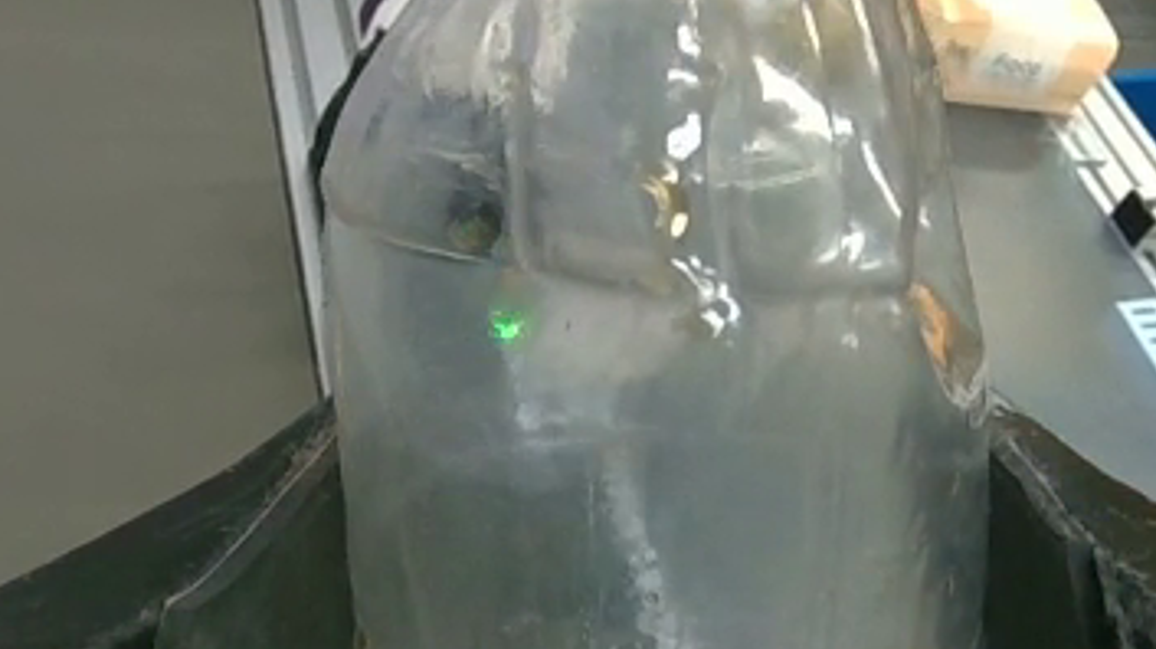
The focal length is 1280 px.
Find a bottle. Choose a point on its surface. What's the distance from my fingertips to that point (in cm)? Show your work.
Where the fingertips would meet: pixel (670, 400), depth ≈ 14.9 cm
Bottle: pixel (646, 365), depth ≈ 8.7 cm
Forward = object depth - fingertip depth = 8.7 - 14.9 = -6.2 cm
Right of the fingertips ≈ -0.2 cm
Down from the fingertips ≈ -1.0 cm
Straight-line distance = sqrt(forward^2 + right^2 + down^2) = sqrt((-6.2)^2 + (-0.2)^2 + (-1.0)^2) = 6.3 cm
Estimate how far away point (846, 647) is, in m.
0.095
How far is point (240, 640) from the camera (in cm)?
9.0
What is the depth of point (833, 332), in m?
0.090
